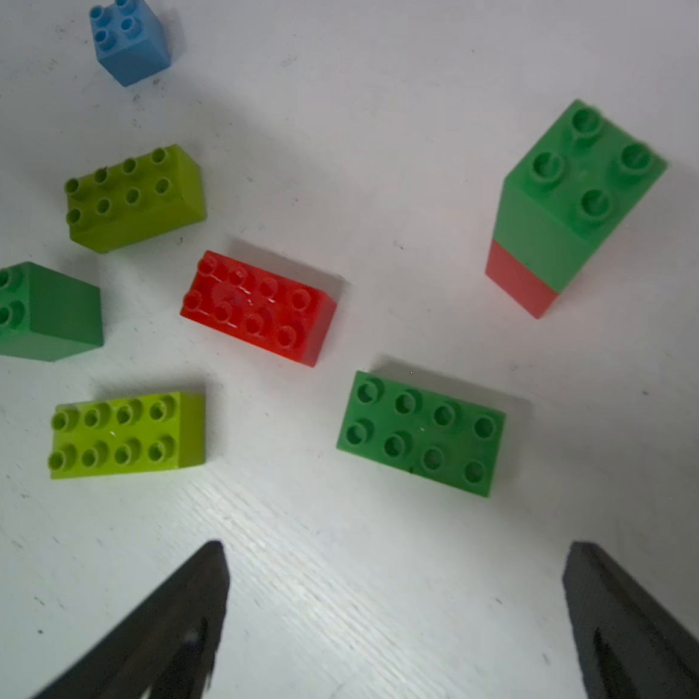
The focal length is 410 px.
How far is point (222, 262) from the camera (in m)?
0.190
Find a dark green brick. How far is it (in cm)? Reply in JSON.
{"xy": [430, 434], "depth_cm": 16.2}
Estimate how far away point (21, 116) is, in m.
0.248
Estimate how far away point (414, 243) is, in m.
0.198
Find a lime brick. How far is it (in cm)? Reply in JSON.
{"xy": [137, 198], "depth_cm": 20.2}
